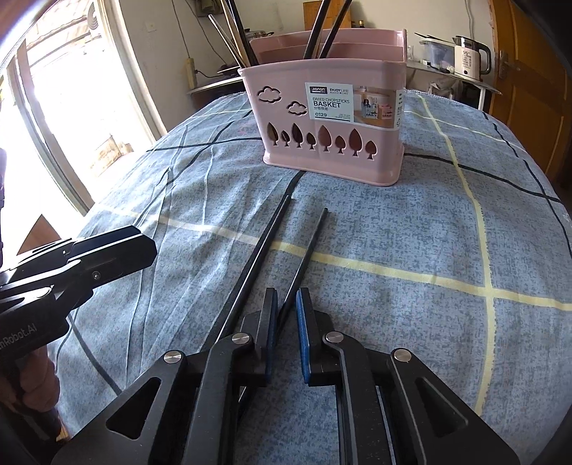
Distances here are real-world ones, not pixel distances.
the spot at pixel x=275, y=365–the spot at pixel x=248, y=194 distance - 0.144 m
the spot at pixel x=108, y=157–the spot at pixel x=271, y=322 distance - 4.181 m
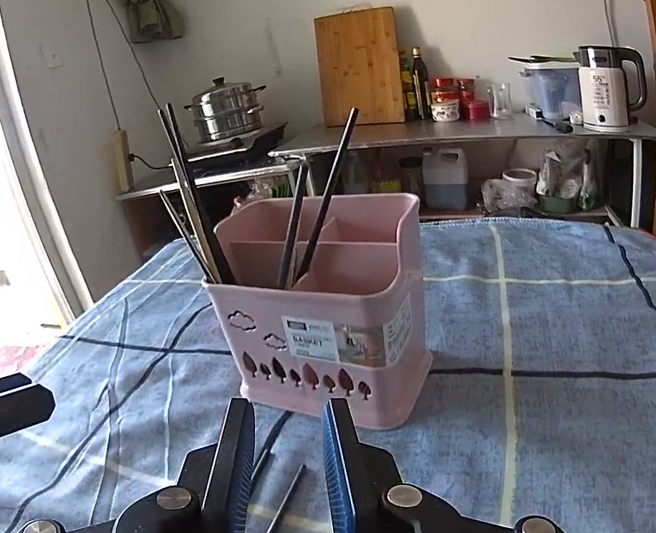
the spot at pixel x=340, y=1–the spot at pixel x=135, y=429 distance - 1.589 m
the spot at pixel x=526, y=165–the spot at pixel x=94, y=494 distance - 1.619 m
